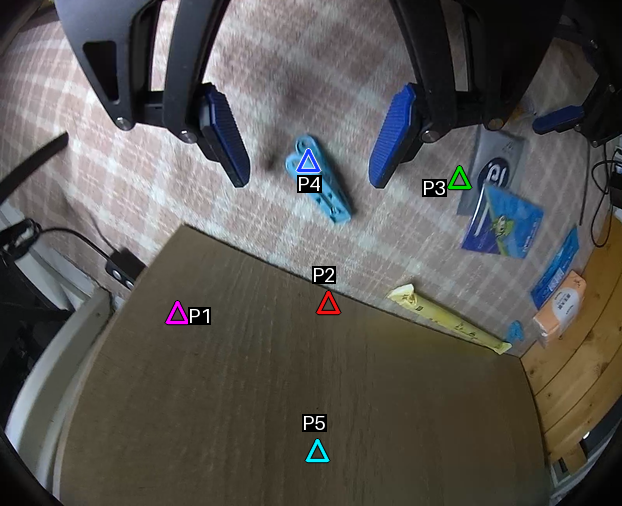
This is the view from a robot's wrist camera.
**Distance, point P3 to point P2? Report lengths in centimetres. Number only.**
13.0

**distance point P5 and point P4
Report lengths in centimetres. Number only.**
14.0

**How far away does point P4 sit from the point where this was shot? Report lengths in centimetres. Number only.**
11.0

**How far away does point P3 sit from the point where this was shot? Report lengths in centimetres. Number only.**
14.3

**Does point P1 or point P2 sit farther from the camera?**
point P2

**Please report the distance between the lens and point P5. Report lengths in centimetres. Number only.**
8.2

